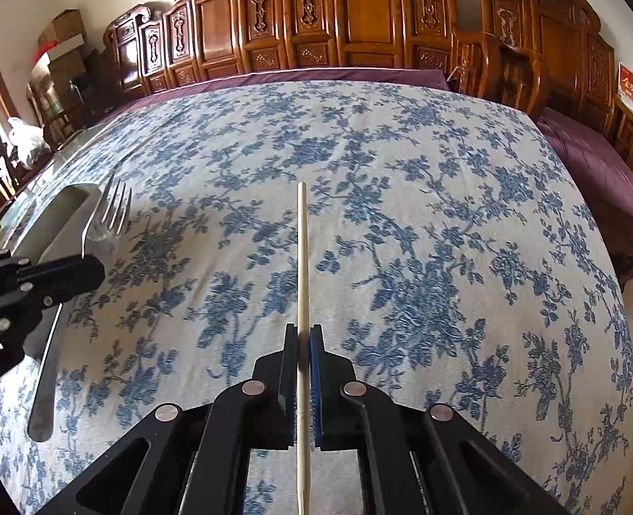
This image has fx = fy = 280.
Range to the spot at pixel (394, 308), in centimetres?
17.1 cm
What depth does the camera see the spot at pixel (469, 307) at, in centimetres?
16.5 cm
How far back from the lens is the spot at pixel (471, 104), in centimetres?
37.9 cm
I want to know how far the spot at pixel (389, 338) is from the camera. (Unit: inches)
6.3 in
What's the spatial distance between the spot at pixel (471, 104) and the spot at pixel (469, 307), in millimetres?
409 mm
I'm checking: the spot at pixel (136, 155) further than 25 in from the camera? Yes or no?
no
